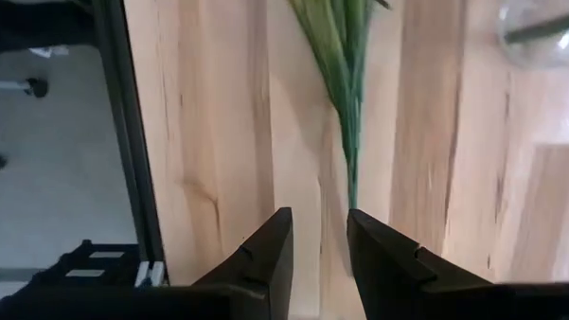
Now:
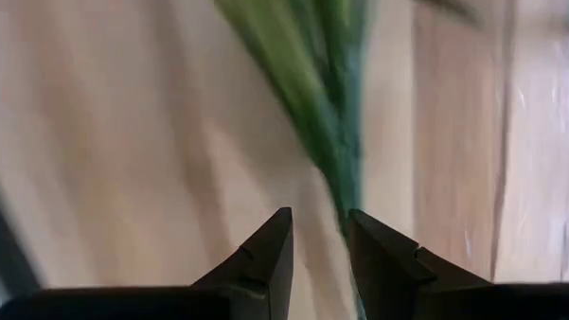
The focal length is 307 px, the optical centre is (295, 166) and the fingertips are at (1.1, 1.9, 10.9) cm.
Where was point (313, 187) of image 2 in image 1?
[331, 122]
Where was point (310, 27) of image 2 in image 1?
[339, 17]
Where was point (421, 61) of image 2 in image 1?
[406, 46]
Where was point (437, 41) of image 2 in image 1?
[416, 36]
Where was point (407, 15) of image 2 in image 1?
[399, 16]
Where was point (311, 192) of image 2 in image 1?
[329, 126]
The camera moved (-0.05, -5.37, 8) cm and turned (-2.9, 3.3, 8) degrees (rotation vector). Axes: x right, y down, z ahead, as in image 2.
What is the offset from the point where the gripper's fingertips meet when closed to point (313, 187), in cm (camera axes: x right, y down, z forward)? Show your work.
Same point in image 1: (331, 122)
Lens distortion: small
Corrected for the turn = (331, 122) rotated by (2.9, -3.3, -8) degrees = (306, 103)
Disparity in y = 103 − 187 = -84 px
Pixels from centre = 103 − 166 = -63 px
Depth = (focal length × move down − pixels from centre × move ahead) ÷ disparity = (307 × (-5.37) − (-63) × 8) ÷ (-84) = (-1648.59 − (-504)) ÷ (-84) = -1144.59 ÷ (-84) = 13.6 cm
Right of the camera = (x − centre x) × depth ÷ focal length = (313 − 295) × 13.6 ÷ 307 = 0.8 cm
Down from the camera = (y − centre y) × depth ÷ focal length = (187 − 166) × 13.6 ÷ 307 = 0.9 cm
From the fingertips = (right, down, depth) − fingertips = (0.8, 0.9, 13.6) − (1.1, 1.9, 10.9) = (-0.3, -1.0, 2.7) cm
Is that point where the fingertips would close? no
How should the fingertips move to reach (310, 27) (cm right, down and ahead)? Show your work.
Same point in image 1: (339, 17)
Lens distortion: small, but the point shifts too little to triangulate reliably
Estimated depth ≈ 11.7 cm
Right of the camera = (x − centre x) × depth ÷ focal length = (310 − 295) × 11.7 ÷ 307 = 0.6 cm
Down from the camera = (y − centre y) × depth ÷ focal length = (27 − 166) × 11.7 ÷ 307 = -5.3 cm
From the fingertips = (right, down, depth) − fingertips = (0.6, -5.3, 11.7) − (1.1, 1.9, 10.9) = (-0.5, -7.2, 0.8) cm
Is that point where the fingertips would close? no
